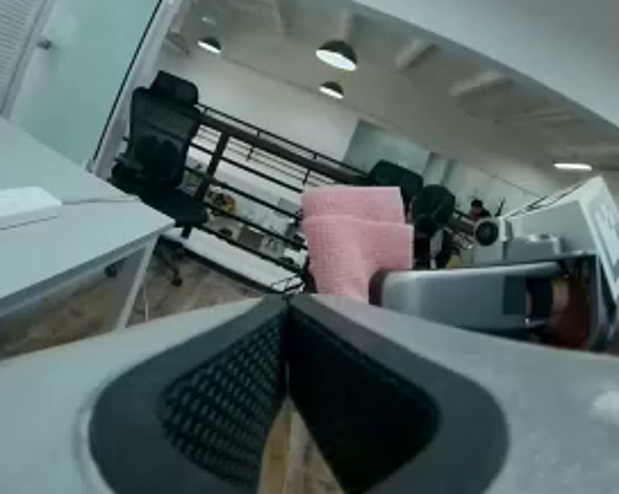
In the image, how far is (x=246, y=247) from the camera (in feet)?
10.775

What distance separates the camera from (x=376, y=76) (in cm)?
407.6

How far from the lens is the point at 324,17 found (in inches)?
149.32

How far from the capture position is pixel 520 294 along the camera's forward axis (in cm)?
16.6

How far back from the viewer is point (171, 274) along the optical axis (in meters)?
2.597

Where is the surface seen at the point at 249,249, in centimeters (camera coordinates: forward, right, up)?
(327.6, -56.5, -3.4)

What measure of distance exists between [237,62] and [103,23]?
262.4 cm

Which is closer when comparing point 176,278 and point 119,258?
point 119,258

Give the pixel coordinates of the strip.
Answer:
[5, 212]

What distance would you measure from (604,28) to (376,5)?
6.279 feet

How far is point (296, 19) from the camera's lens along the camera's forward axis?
3.840m

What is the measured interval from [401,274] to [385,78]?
181.06 inches

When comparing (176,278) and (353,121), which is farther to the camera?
(353,121)

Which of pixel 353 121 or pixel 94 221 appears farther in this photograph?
pixel 353 121

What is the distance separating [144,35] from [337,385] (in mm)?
2696

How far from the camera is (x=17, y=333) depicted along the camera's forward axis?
125.8 centimetres

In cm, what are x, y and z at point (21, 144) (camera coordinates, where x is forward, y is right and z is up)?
(84.1, -89.9, 25.1)

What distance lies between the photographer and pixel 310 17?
3.810 meters
